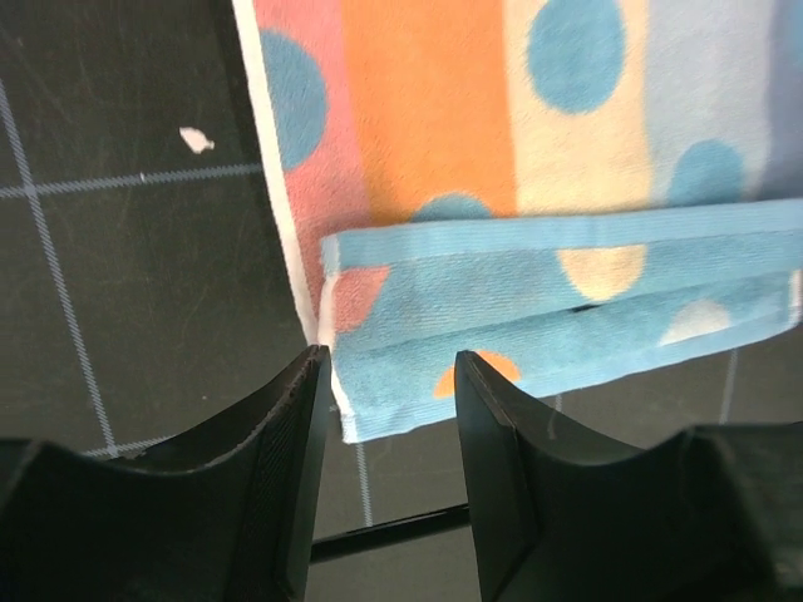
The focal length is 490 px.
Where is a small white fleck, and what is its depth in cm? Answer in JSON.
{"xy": [193, 137], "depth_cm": 17.9}
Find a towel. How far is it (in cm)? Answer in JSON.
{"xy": [550, 187], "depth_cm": 20.5}
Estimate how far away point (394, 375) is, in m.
0.215
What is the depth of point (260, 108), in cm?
16.7
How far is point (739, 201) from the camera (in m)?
0.230
